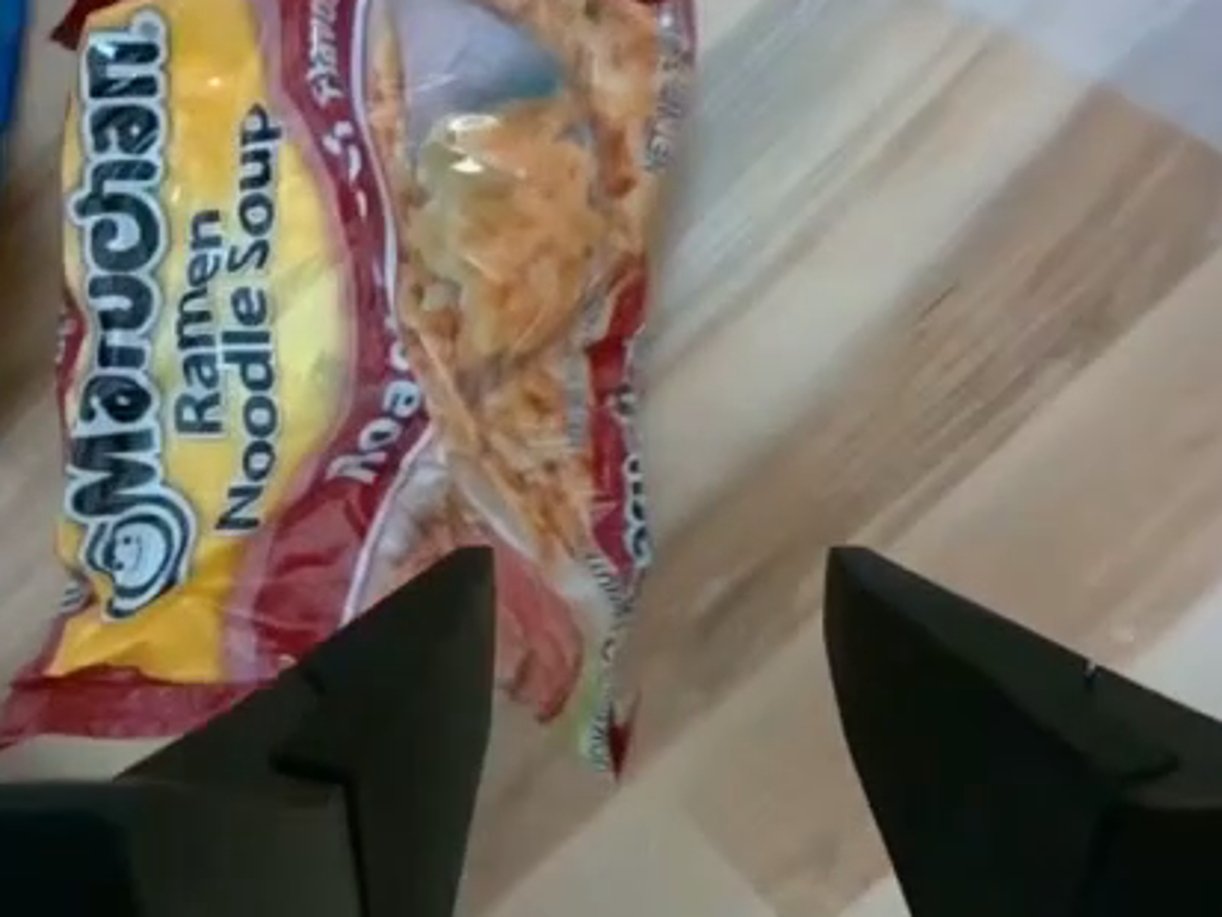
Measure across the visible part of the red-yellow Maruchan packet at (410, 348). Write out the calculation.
Actual size: about 9.5 cm
Edge pixels: (66, 321), (633, 367)
Apparent size = sqrt((633 - 66)^2 + (367 - 321)^2) = 569 px
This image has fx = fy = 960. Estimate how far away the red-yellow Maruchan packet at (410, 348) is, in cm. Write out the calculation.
Depth = focal length * actual size / apparent size = 960 * 9.5 / 569 = 16.0 cm
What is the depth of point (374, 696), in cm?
6.9
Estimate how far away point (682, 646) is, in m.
0.191
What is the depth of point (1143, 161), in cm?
18.8
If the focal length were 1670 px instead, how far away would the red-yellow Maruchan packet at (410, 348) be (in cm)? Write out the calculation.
Depth = focal length * actual size / apparent size = 1670 * 9.5 / 569 = 27.9 cm
